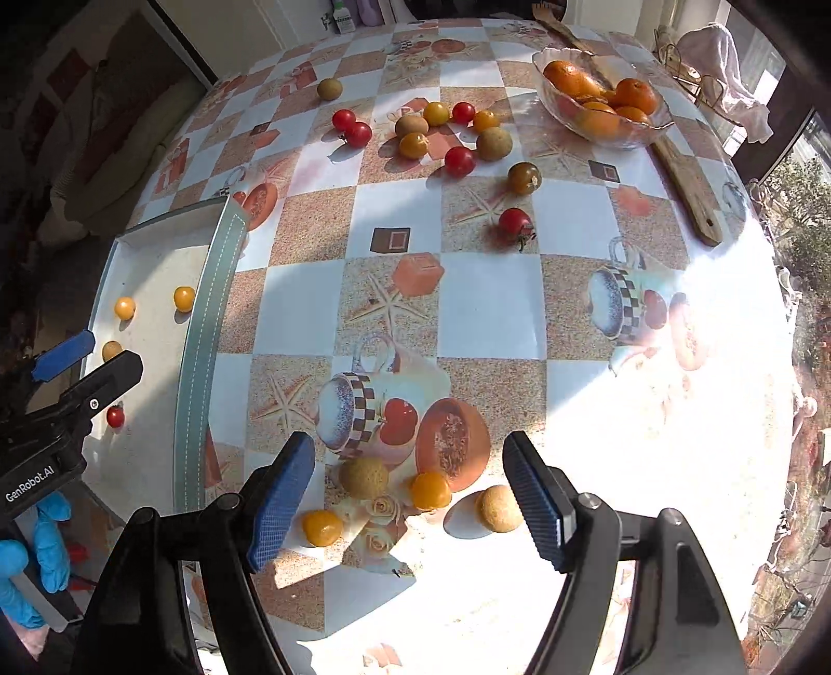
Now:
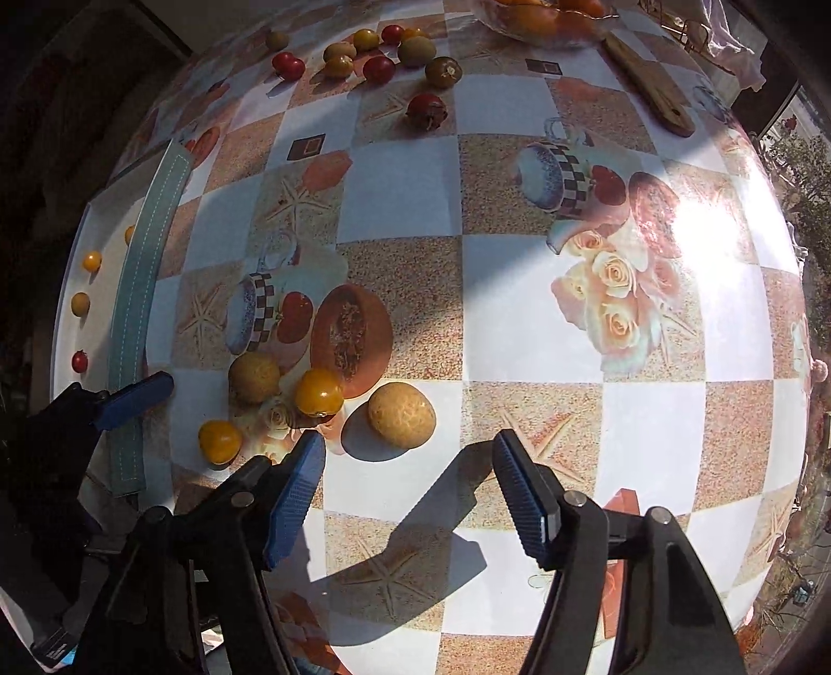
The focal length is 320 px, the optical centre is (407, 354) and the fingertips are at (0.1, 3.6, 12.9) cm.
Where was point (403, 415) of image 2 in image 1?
[511, 513]
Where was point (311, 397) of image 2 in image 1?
[430, 499]
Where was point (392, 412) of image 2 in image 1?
[504, 511]
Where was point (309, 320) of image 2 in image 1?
[414, 426]
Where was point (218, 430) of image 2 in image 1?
[323, 520]
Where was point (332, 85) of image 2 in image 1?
[406, 166]
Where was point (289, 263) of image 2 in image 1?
[388, 369]
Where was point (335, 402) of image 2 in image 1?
[448, 500]
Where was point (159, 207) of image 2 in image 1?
[218, 274]
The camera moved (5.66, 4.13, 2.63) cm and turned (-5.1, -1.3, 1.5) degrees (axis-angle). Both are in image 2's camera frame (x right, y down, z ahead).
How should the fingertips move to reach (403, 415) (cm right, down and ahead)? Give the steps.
Same point in image 1: (511, 513)
Lens distortion: too large to triangulate
Estimated depth: about 11.5 cm
Right of the camera = (x - centre x) * depth / focal length = (403 - 407) * 11.5 / 320 = -0.1 cm
Down from the camera = (y - centre y) * depth / focal length = (415 - 354) * 11.5 / 320 = 2.2 cm
From the fingertips = (right, down, depth) - fingertips = (-0.1, 2.2, 11.5) - (0.1, 3.6, 12.9) = (-0.2, -1.4, -1.4) cm
Between the fingers? maybe
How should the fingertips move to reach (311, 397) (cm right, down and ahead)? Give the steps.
Same point in image 1: (430, 499)
Lens distortion: small
Corrected for the turn = (430, 499) rotated by (5.1, 1.3, -1.5) degrees = (440, 465)
Parallax in x = 440 - 311 = 129 px
Pixels from centre = 440 - 407 = 33 px
Depth = (focal length * move right - pixels from centre * move ahead) / parallax = (320 * 5.66 - 33 * 2.63) / 129 = (1811.2 - 86.79) / 129 = 1724.41 / 129 = 13.4 cm
Right of the camera: about -4.2 cm
Down from the camera: about 1.9 cm
From the fingertips = (right, down, depth) - fingertips = (-4.2, 1.9, 13.4) - (0.1, 3.6, 12.9) = (-4.3, -1.7, 0.5) cm
Between the fingers? maybe
